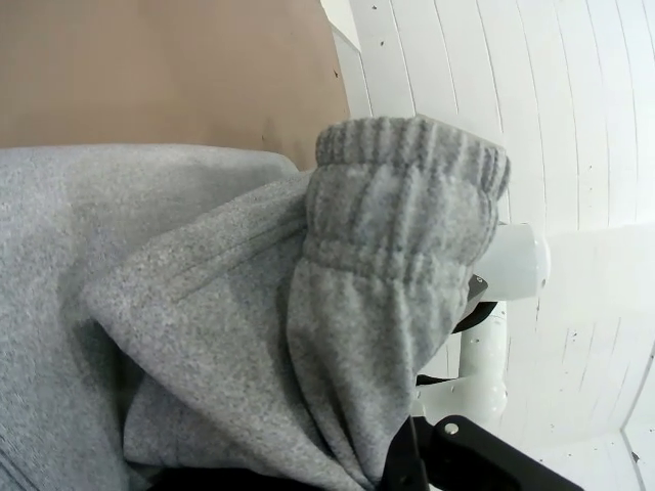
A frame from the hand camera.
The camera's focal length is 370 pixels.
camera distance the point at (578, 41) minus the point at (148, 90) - 1035 millimetres
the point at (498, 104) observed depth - 1422 millimetres
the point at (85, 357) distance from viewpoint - 100 millimetres
